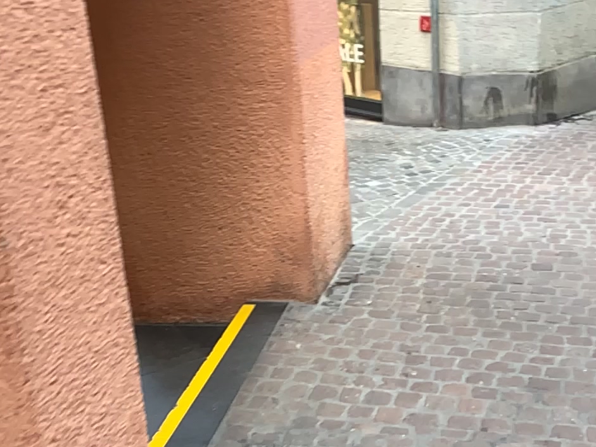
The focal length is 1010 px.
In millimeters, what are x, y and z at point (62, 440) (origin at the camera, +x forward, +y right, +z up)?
(1835, -429, -396)

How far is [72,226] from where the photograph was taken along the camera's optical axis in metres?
1.88

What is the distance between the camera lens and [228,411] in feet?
10.9

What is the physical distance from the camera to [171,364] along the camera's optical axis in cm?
399

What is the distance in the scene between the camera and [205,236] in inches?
170

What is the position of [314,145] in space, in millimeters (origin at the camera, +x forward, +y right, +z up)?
(4233, 69, 326)

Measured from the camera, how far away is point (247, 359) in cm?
372

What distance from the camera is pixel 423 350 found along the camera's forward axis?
12.3 ft

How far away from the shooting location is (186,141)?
4194 mm

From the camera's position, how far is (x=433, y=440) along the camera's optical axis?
10.1 ft

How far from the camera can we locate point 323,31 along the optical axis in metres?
4.32

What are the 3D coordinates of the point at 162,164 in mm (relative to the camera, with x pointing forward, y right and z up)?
(4256, -572, 247)
